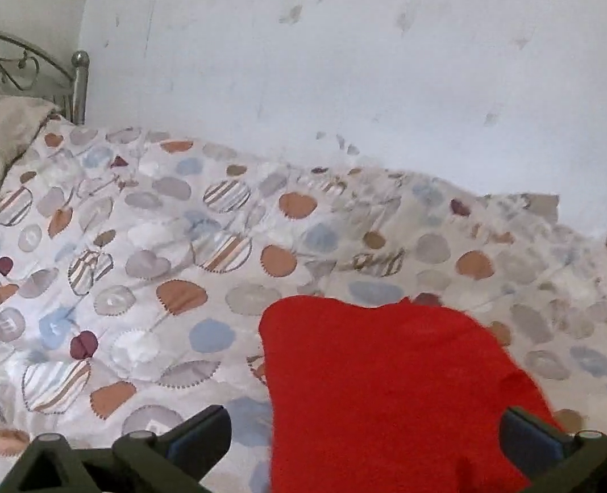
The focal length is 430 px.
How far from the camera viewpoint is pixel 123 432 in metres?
0.314

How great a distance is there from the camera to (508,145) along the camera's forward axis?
1427mm

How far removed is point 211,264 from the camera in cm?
55.4

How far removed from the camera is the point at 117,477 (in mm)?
81

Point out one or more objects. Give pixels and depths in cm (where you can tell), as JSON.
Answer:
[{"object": "pale marked wall", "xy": [361, 56], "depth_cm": 144.5}, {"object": "red garment", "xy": [390, 402]}, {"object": "patterned bedspread", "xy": [105, 283], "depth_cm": 48.7}]

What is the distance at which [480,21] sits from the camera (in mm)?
1317

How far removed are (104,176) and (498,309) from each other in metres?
0.684

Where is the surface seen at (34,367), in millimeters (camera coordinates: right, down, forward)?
(-308, 119, 389)

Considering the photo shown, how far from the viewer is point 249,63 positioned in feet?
4.999

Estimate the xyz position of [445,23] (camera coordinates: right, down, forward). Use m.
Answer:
(0.487, -0.851, 1.349)

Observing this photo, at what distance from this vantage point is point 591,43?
123.0 cm

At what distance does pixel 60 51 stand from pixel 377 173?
5.024 ft

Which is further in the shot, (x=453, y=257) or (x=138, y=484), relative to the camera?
(x=453, y=257)

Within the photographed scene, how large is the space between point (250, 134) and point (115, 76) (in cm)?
71.2

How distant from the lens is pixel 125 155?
76.7 cm

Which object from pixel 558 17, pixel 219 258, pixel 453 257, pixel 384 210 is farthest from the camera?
pixel 558 17

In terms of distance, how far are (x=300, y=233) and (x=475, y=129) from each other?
1.108 metres

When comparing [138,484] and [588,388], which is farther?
[588,388]
